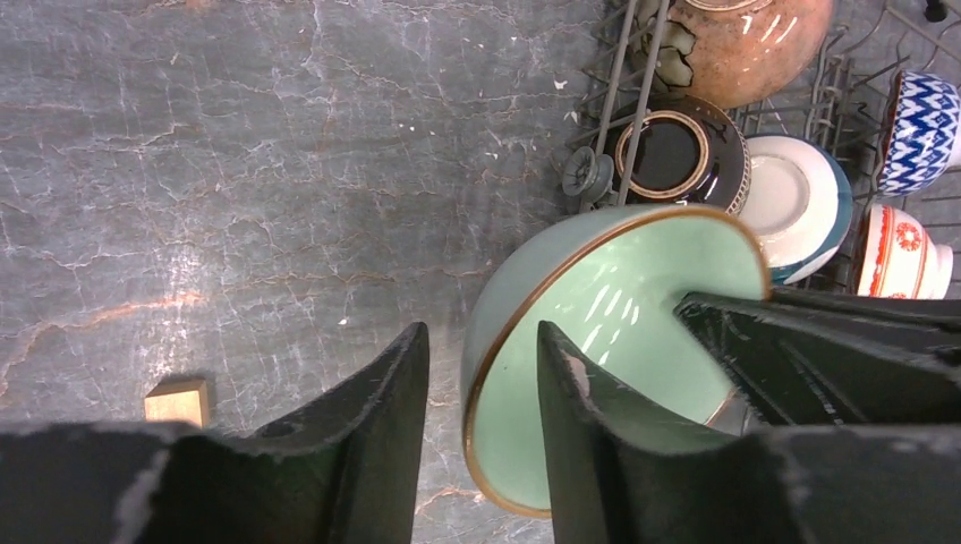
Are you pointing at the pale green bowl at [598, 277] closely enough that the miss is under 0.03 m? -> no
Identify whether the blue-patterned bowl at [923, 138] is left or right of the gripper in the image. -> Right, that's it.
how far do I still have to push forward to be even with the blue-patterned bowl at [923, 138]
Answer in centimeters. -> Roughly 24.8 cm ahead of the tips.
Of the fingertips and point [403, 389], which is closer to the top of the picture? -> The fingertips are closer to the top edge than point [403, 389].
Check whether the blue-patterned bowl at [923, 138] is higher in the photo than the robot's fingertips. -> Yes.
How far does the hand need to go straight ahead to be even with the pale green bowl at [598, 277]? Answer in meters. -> The pale green bowl at [598, 277]: 0.034 m.
